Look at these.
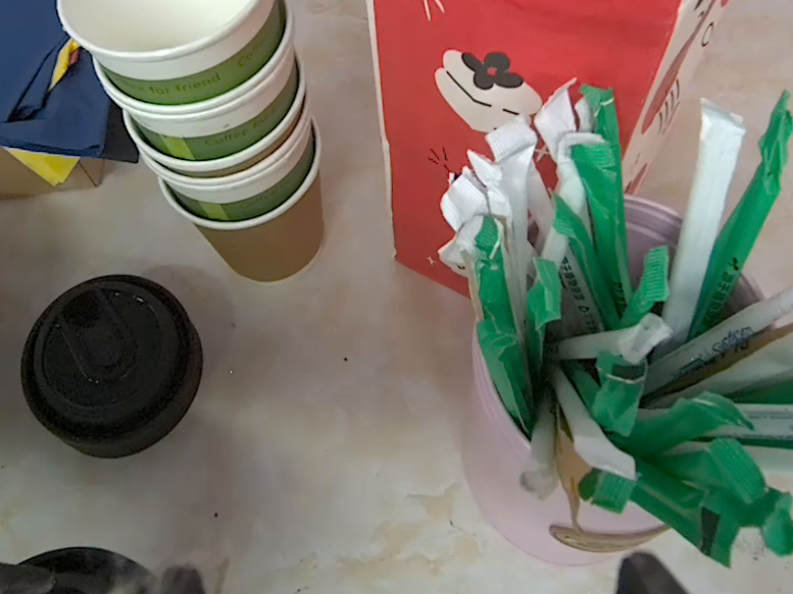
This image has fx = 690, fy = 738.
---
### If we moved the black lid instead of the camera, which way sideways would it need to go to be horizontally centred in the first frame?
right

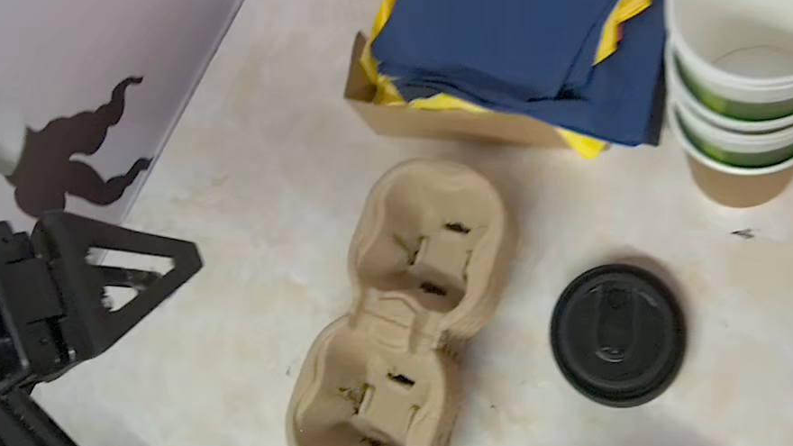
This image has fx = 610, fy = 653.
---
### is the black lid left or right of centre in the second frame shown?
right

